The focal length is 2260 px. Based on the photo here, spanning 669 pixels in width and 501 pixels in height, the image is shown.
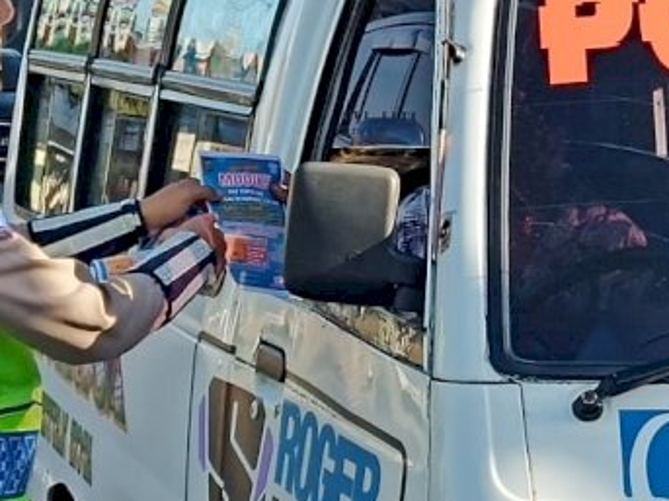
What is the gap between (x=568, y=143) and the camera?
363 cm

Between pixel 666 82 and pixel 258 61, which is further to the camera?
pixel 258 61

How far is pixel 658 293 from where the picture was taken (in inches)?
139

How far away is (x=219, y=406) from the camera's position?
443 cm

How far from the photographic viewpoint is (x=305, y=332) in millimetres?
4013

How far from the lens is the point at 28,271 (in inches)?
145

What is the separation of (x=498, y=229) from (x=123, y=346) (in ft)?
2.33

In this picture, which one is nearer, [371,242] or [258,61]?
[371,242]

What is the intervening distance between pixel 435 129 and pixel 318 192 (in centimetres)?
23

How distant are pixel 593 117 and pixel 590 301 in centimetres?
33

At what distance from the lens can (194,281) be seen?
3.92m

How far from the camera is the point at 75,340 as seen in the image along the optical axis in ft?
12.2

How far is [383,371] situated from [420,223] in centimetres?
32

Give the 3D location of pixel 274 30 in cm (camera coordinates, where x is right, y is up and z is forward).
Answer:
(-12, 43, 443)

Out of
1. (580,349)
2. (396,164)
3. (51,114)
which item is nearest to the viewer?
(580,349)

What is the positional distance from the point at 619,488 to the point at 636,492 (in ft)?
0.08

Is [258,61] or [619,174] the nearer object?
[619,174]

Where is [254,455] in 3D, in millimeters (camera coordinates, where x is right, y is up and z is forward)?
(-147, -376, 4150)

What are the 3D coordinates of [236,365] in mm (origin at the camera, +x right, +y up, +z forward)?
(-188, -222, 4355)

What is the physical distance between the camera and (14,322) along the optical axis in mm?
3696

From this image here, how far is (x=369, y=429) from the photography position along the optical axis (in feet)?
11.9

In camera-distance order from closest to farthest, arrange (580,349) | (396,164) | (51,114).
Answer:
1. (580,349)
2. (396,164)
3. (51,114)

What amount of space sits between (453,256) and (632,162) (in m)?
0.36
